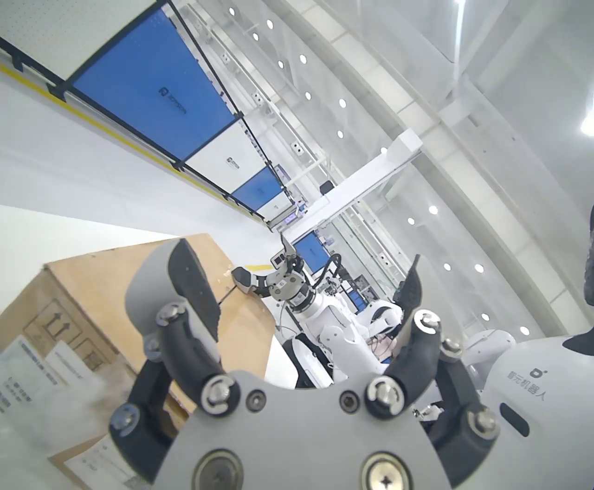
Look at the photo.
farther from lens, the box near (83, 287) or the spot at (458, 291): spot at (458, 291)
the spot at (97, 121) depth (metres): 1.93
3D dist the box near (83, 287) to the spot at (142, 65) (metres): 2.55
